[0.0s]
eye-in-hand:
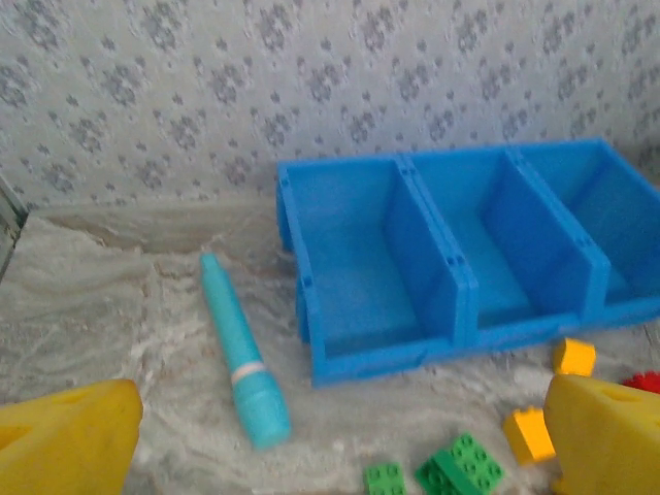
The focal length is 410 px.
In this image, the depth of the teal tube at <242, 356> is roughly thirty-nine centimetres.
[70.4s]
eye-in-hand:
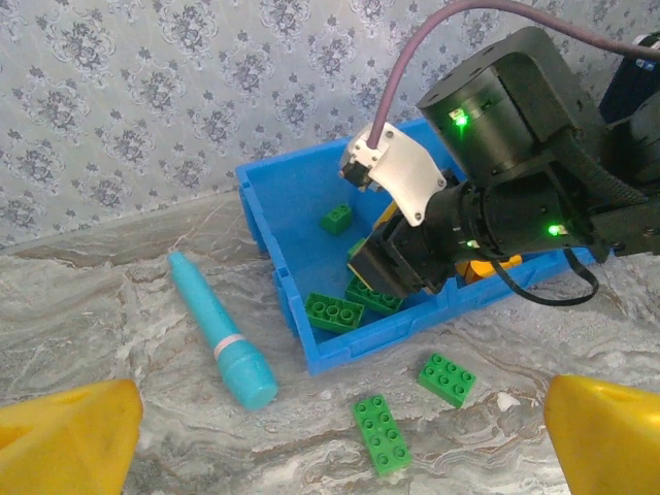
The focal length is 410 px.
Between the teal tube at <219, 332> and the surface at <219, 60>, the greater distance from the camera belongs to the surface at <219, 60>.
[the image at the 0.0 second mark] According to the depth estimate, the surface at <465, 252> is fifty-five centimetres from the camera.
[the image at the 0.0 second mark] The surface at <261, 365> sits thirty-nine centimetres from the camera.
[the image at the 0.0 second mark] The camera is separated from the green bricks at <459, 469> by thirty-five centimetres.
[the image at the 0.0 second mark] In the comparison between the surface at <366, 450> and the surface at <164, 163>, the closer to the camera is the surface at <366, 450>.
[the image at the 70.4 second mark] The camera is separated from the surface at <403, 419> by thirty-nine centimetres.
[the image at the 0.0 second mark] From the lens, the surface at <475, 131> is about fifty-nine centimetres away.
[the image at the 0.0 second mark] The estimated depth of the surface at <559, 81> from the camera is fifty-five centimetres.
